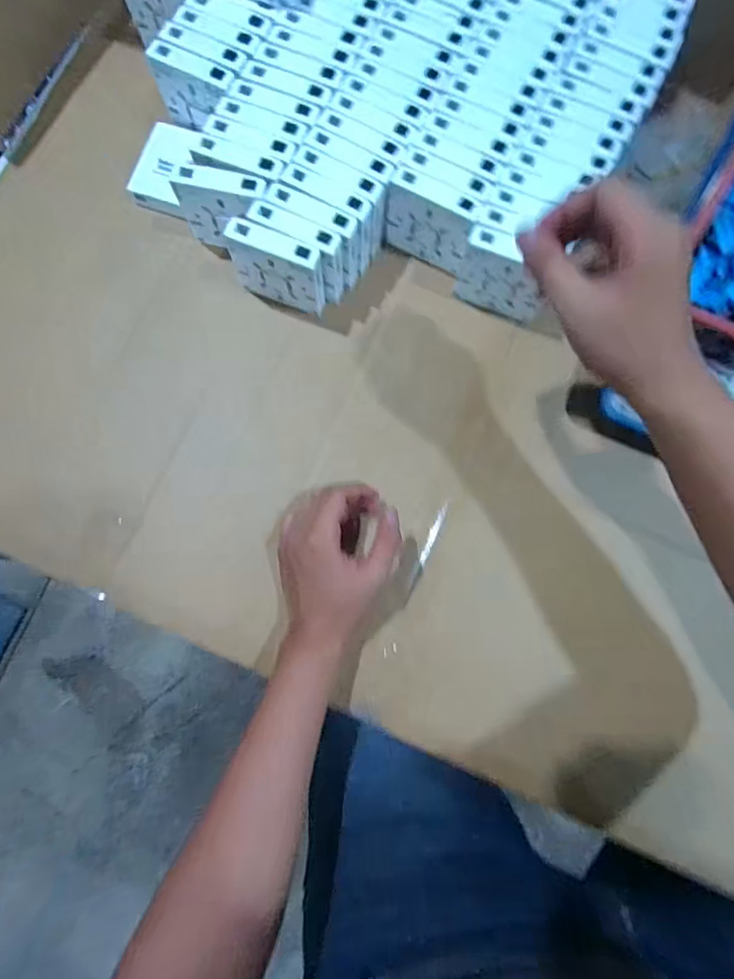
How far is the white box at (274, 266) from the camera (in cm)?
47.2
